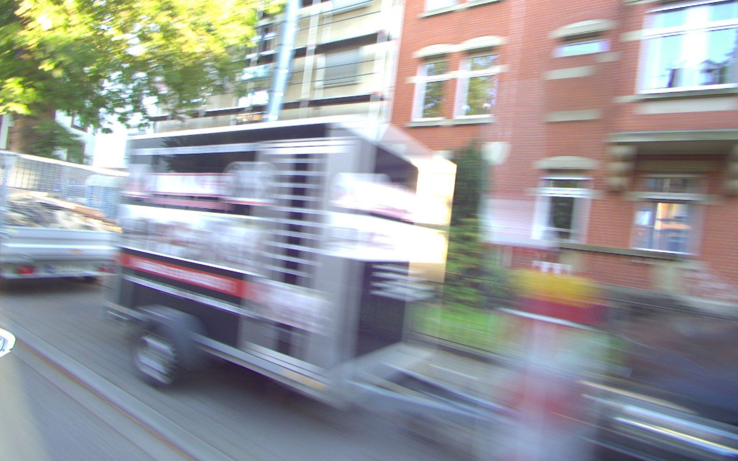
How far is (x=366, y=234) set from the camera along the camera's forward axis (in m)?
2.83

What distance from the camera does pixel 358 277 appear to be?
2747mm

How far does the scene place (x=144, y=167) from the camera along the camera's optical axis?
13.1 ft

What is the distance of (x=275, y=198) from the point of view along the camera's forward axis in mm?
2889

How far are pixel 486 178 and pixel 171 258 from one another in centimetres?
795

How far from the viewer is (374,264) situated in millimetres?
2962

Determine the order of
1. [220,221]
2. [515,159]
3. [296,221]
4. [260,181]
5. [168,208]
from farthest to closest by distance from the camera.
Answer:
[168,208] > [220,221] > [260,181] > [296,221] > [515,159]

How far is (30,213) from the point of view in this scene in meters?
6.49

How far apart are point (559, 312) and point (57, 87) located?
35.1 feet

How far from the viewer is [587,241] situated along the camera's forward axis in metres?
10.0

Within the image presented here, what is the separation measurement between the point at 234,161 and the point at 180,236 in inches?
38.3

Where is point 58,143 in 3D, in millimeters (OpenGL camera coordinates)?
(-7146, 2147, -8685)

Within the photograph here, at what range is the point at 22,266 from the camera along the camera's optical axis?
5499 millimetres

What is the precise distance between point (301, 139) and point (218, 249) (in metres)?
1.23

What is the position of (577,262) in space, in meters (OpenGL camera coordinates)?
(4.78, -0.49, -8.76)

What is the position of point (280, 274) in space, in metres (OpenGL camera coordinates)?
(-0.67, -0.24, -2.83)

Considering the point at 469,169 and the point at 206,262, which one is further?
the point at 469,169

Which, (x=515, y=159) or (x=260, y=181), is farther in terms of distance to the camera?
(x=260, y=181)

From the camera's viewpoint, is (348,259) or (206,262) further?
(206,262)

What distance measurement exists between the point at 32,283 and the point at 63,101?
4.90m

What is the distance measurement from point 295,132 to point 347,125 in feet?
1.56

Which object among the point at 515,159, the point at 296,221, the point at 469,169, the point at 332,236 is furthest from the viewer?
the point at 469,169

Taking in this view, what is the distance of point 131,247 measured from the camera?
4.02 m
